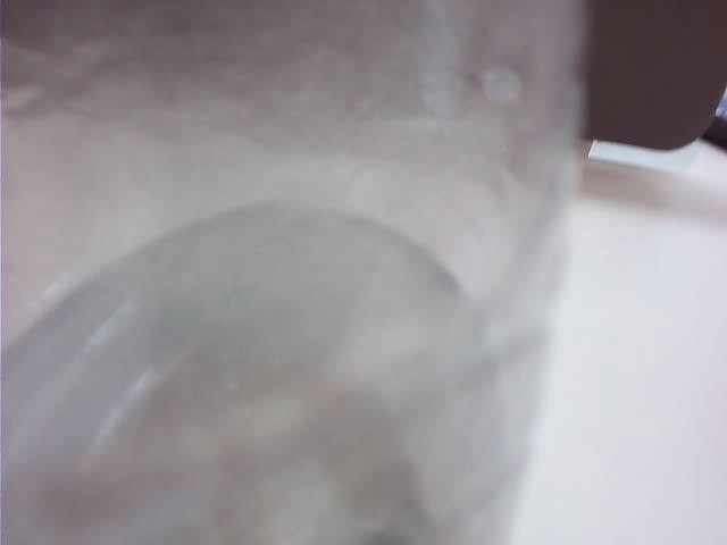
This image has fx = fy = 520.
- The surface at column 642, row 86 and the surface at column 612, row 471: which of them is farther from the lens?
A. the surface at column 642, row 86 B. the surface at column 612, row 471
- A.
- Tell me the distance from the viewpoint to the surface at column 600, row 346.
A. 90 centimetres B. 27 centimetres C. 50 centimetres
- B.
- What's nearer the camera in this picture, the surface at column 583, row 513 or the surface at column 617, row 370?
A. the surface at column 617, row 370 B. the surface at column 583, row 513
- B.
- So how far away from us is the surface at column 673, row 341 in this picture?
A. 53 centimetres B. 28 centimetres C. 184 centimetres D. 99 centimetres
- B.
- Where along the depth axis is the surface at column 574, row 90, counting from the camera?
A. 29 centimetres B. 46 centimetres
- B.
